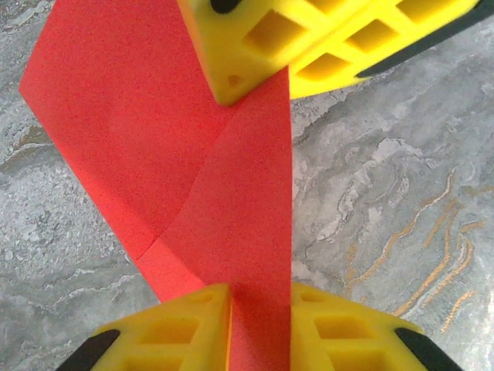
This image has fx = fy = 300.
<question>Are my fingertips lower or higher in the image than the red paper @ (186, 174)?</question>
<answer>lower</answer>
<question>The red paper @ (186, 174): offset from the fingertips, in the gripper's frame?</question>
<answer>25 millimetres to the left, 28 millimetres up, 33 millimetres forward</answer>
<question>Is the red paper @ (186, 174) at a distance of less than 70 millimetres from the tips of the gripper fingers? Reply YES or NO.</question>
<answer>YES</answer>
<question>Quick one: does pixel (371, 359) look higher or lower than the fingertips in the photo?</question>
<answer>lower</answer>
